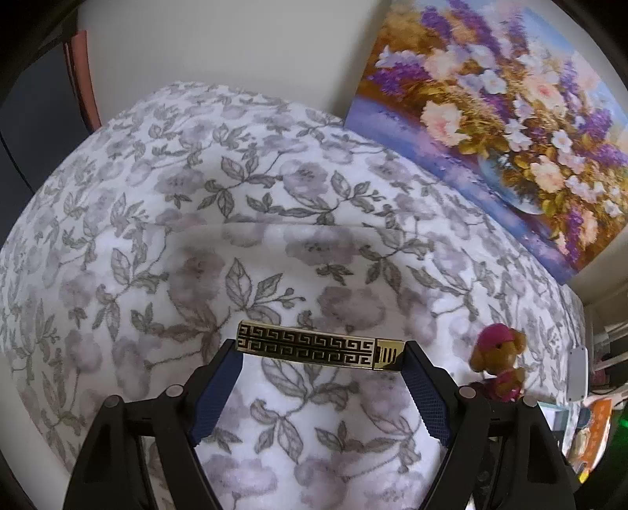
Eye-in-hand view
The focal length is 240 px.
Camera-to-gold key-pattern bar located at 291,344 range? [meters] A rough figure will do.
0.10
